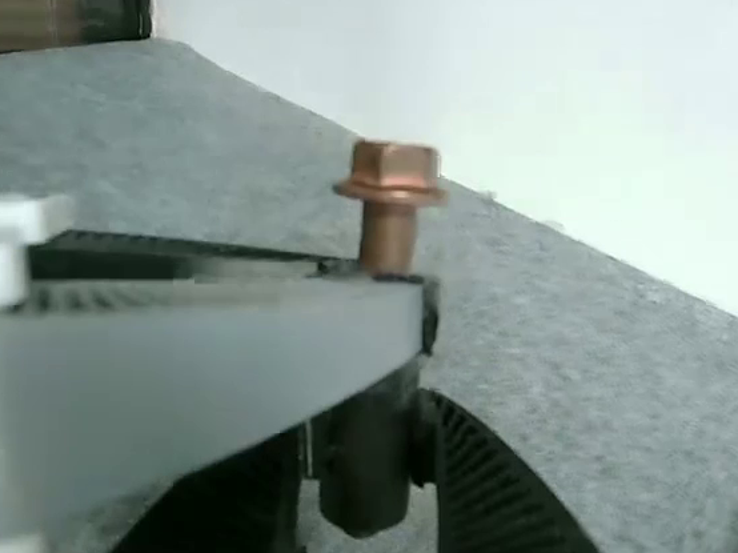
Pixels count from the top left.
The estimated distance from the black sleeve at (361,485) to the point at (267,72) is 23.0 inches.
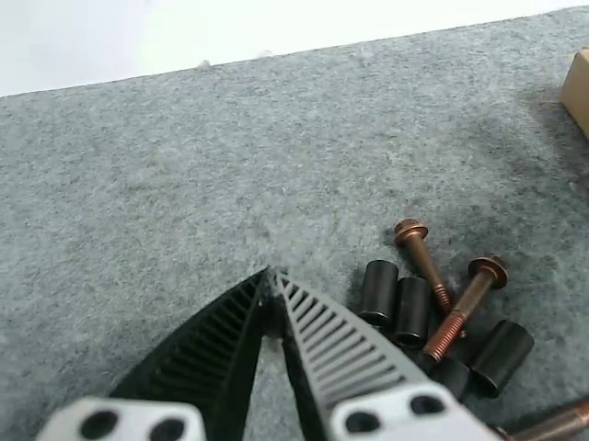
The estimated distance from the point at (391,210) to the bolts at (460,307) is 3.3 inches.
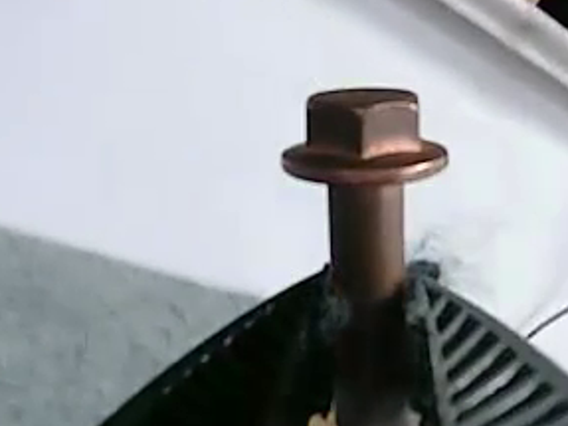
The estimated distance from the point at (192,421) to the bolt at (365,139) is 1.7 inches.
